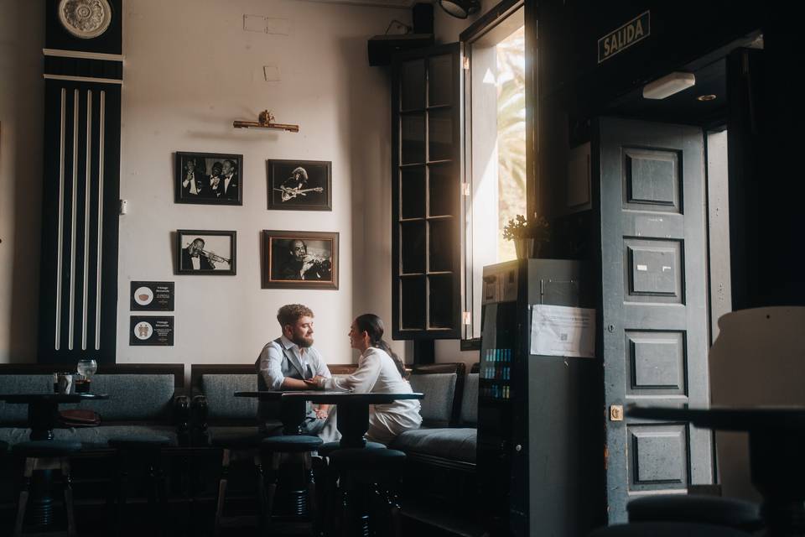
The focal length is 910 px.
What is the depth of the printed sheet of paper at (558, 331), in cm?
460.9
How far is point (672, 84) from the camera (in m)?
4.184
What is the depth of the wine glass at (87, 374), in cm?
551.6
